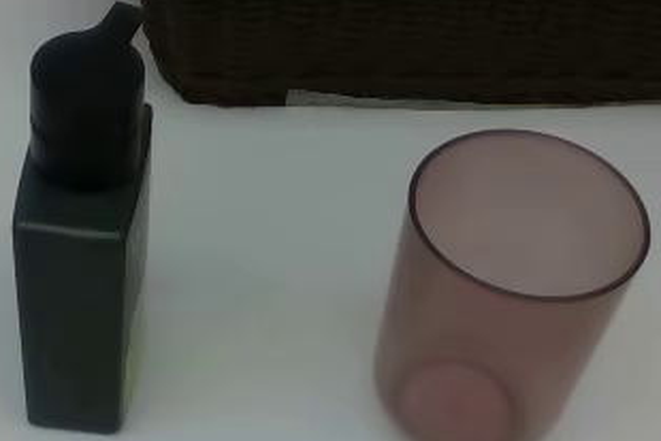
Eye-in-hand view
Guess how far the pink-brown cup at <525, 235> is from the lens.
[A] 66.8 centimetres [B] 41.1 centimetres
B
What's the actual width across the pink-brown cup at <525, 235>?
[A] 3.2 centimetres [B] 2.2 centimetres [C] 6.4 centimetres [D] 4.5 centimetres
C
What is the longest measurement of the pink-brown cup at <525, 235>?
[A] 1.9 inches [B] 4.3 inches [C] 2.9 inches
B
